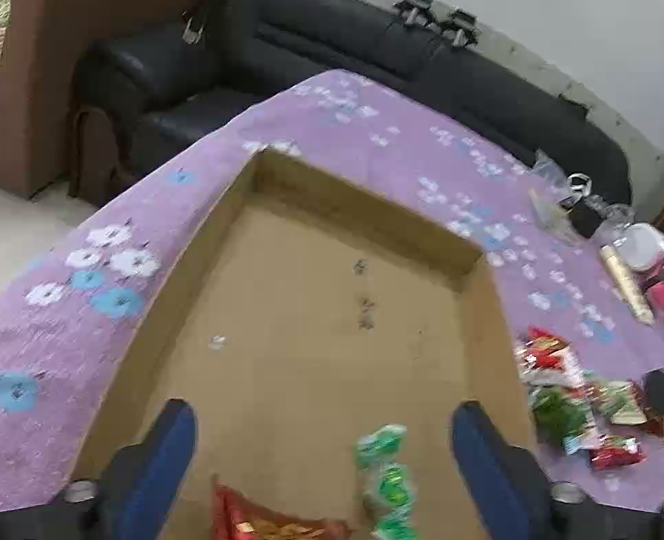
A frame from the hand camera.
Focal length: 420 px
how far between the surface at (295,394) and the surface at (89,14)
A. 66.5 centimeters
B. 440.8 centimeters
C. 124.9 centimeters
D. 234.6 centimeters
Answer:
C
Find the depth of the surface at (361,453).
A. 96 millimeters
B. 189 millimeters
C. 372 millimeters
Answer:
B
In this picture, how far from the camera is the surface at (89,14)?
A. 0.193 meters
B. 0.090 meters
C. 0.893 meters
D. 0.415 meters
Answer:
C
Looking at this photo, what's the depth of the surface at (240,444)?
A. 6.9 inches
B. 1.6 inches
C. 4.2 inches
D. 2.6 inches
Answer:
A
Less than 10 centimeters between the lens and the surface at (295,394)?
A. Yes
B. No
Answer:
B
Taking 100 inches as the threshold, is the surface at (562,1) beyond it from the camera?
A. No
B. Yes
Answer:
A
